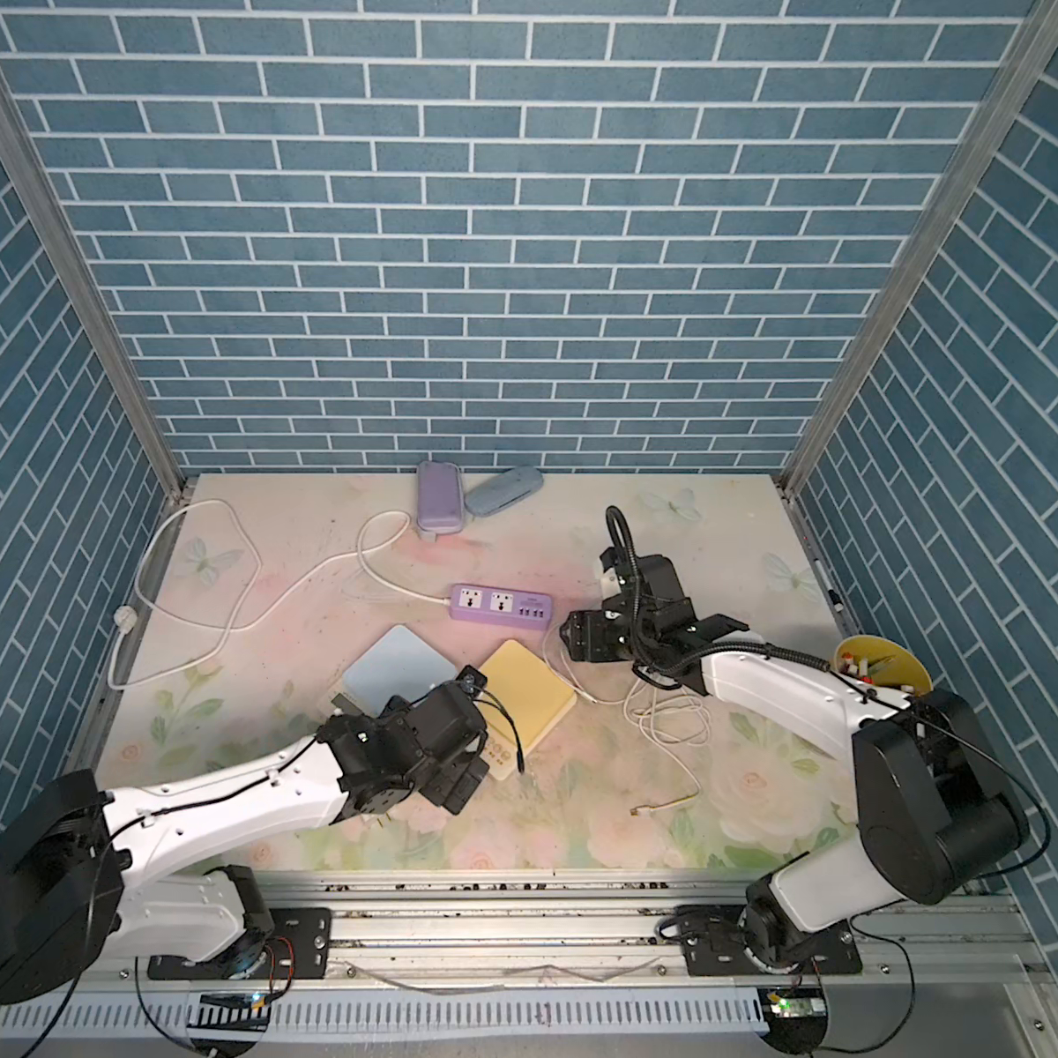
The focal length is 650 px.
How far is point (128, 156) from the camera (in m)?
0.831
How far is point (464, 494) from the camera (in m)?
1.187
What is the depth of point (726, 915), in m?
0.765
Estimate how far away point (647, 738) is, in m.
0.911
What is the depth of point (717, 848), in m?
0.828
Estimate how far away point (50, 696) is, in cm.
90.5
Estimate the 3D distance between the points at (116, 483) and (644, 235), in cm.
90.9
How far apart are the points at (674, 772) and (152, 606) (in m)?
0.835
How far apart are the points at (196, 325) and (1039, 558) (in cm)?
116.8
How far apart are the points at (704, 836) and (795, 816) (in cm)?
12.6
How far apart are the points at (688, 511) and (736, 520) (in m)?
0.090
